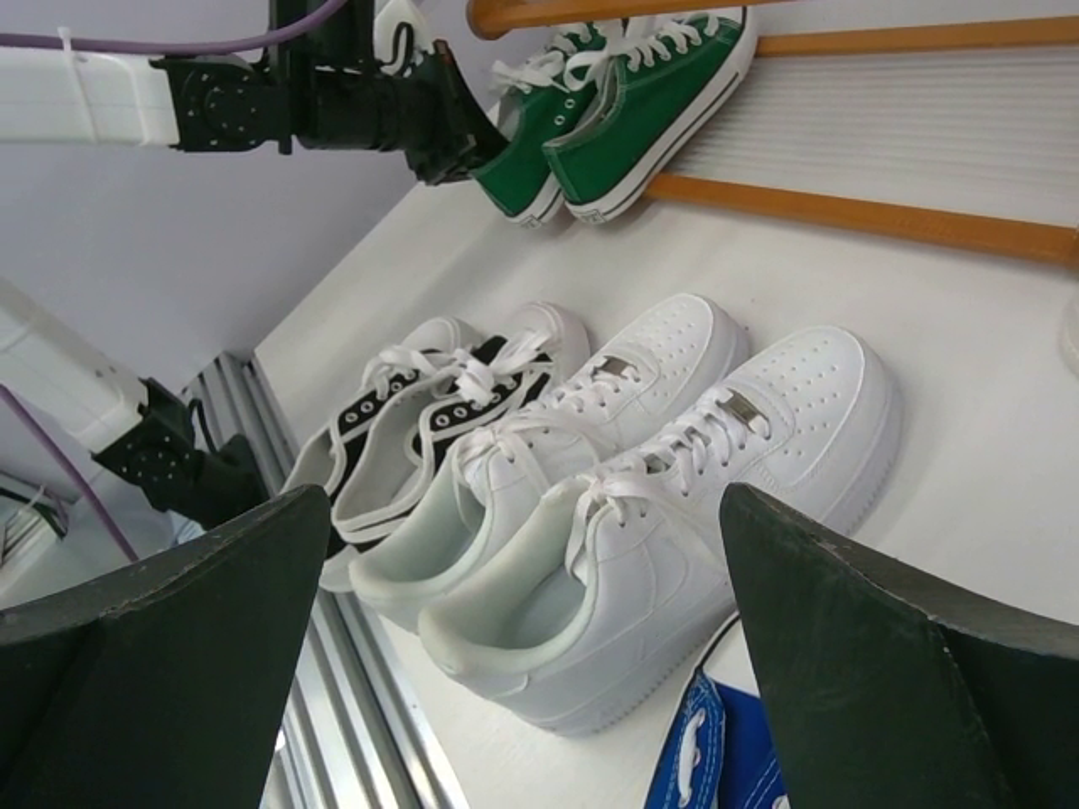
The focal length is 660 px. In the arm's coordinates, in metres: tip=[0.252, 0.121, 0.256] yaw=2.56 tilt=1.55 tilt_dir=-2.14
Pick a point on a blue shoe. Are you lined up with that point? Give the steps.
Blue shoe: pixel (717, 762)
Going straight down, the gripper lands at: (774, 728)
Offset right in the picture: about -0.017 m
Offset up in the picture: about -0.021 m
Picture right, in the arm's axes = (cos(yaw), sin(yaw)) = (cos(2.56), sin(2.56)) = (-0.836, 0.549)
Picture up, in the arm's axes = (-sin(yaw), cos(yaw)) = (-0.549, -0.836)
Move = offset right * picture right + offset up * picture up = -0.017 * (-0.836, 0.549) + (-0.021) * (-0.549, -0.836) = (0.026, 0.008) m
Target = tip + move = (0.252, 0.121) + (0.026, 0.008) = (0.278, 0.129) m
Length of the move = sqrt(0.026^2 + 0.008^2) = 0.027 m
Lined up (within 0.02 m)? 0.027 >= 0.02, so no
